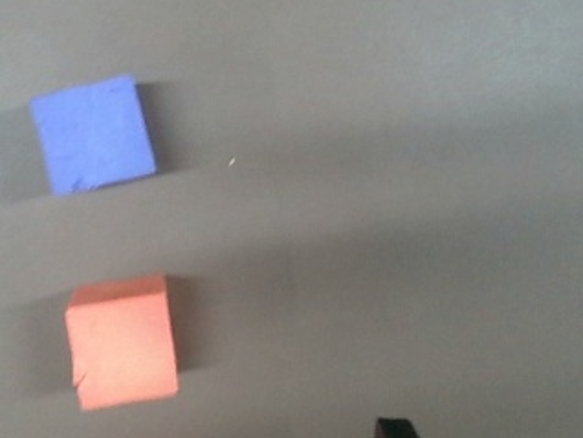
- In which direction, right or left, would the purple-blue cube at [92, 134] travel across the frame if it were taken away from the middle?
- Left.
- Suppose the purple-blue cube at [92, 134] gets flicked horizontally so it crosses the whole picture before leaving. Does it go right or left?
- Right.
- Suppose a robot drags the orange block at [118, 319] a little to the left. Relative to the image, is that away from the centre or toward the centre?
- Away from the centre.
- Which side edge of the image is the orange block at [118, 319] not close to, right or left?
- Right.
